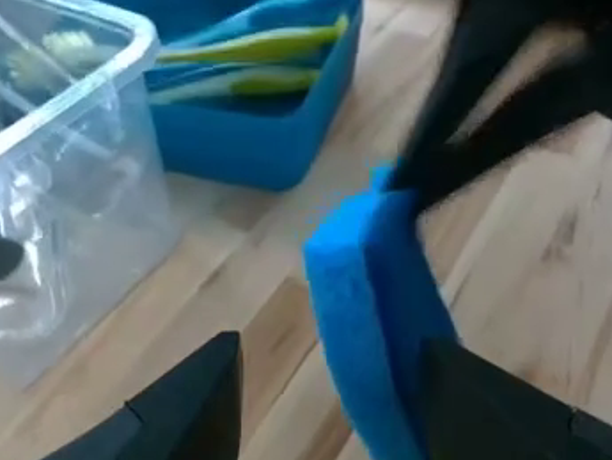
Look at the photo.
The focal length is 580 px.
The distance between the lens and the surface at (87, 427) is 0.30 m.
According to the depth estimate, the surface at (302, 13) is 0.47 m from the camera.
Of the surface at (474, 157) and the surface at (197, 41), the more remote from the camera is the surface at (197, 41).
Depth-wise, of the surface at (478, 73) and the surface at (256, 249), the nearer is the surface at (478, 73).
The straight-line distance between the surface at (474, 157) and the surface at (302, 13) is 0.37 m.
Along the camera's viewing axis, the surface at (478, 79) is 0.14 m out.
